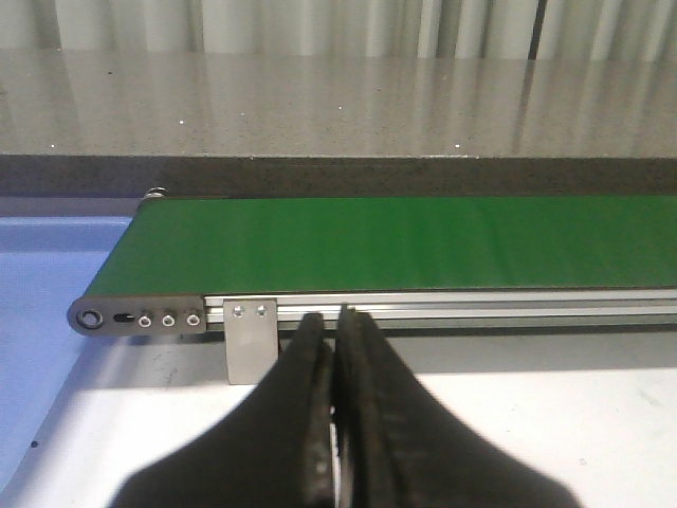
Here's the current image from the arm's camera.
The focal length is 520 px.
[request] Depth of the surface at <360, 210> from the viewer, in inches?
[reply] 17.5 inches
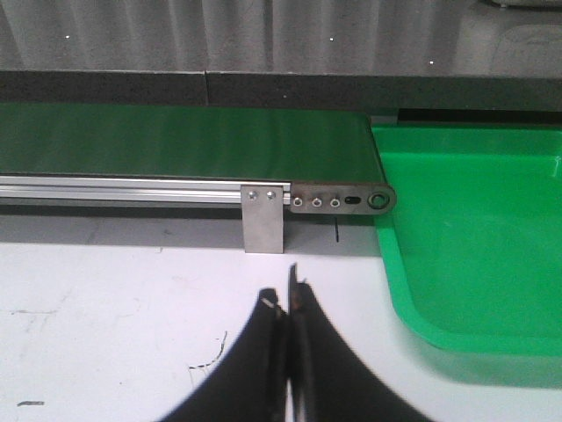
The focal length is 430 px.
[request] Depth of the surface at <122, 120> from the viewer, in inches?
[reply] 17.1 inches
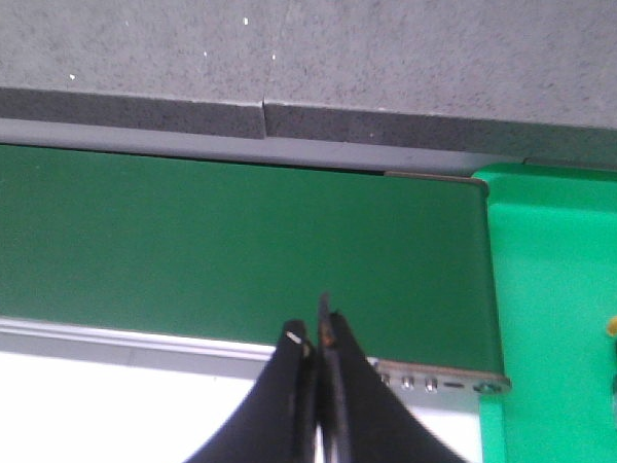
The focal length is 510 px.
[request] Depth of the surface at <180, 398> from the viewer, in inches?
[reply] 14.5 inches
